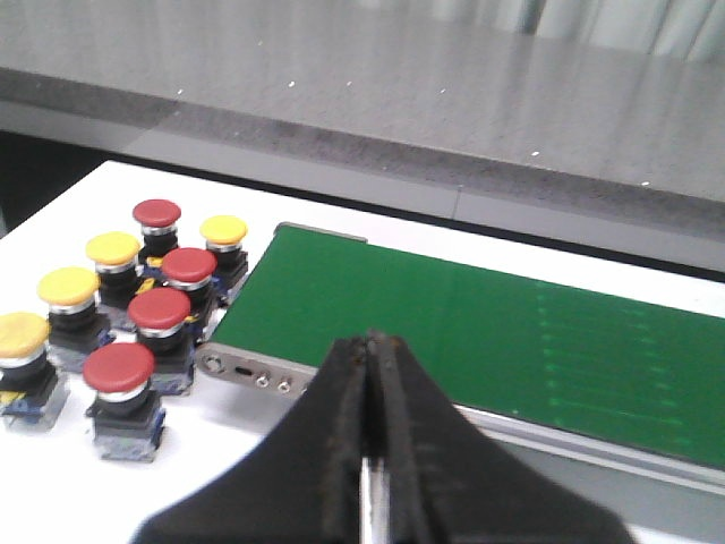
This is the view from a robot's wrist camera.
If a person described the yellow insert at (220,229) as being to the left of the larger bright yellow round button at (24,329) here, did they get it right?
no
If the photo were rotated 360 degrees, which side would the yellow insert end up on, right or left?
left
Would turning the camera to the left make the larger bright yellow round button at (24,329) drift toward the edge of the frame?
no
